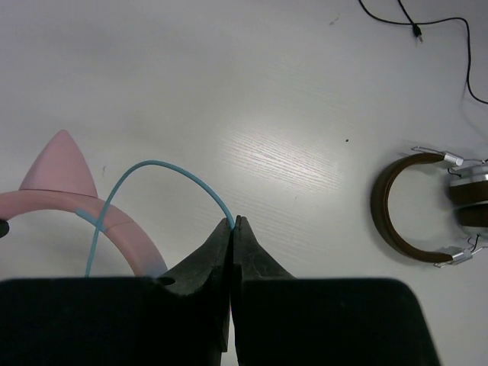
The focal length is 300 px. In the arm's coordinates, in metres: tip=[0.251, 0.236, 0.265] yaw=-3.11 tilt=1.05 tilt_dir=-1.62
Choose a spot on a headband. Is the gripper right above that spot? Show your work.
Headband: pixel (114, 221)
Where the gripper would land: (216, 232)
Offset right in the picture ~ -0.067 m
Offset up in the picture ~ 0.003 m
Picture right, in the arm's axes = (cos(yaw), sin(yaw)) = (cos(-3.11), sin(-3.11)) = (-1.000, -0.032)
Picture up, in the arm's axes = (-sin(yaw), cos(yaw)) = (0.032, -1.000)
Move = offset right * picture right + offset up * picture up = -0.067 * (-1.000, -0.032) + 0.003 * (0.032, -1.000) = (0.067, -0.001) m
Goal = tip + move = (0.251, 0.236) + (0.067, -0.001) = (0.318, 0.235) m
Length of the move = sqrt(0.067**2 + (-0.001)**2) = 0.067 m
Lined up (within 0.02 m)? 0.067 >= 0.02, so no
